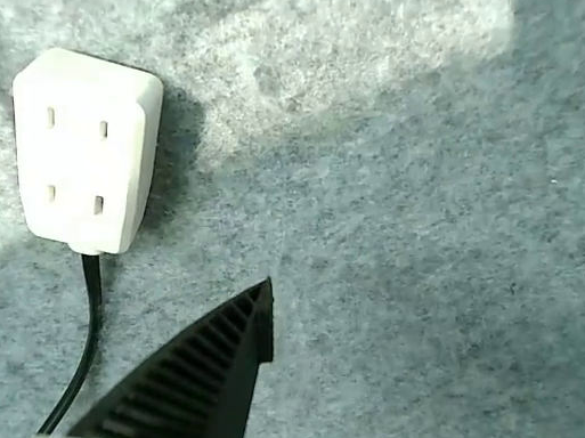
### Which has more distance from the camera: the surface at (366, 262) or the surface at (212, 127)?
The more distant is the surface at (366, 262).

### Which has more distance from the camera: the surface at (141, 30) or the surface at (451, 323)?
The more distant is the surface at (451, 323).

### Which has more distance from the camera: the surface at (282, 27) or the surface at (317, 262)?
The more distant is the surface at (317, 262).

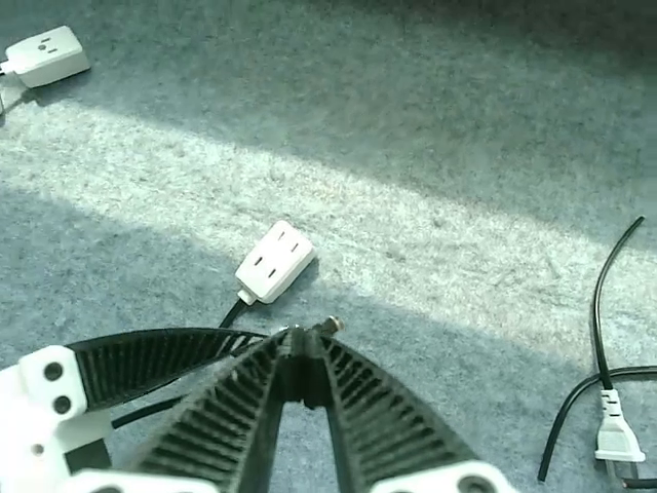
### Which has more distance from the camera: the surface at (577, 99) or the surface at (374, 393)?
The more distant is the surface at (577, 99).

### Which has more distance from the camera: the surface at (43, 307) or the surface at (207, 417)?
The more distant is the surface at (43, 307).

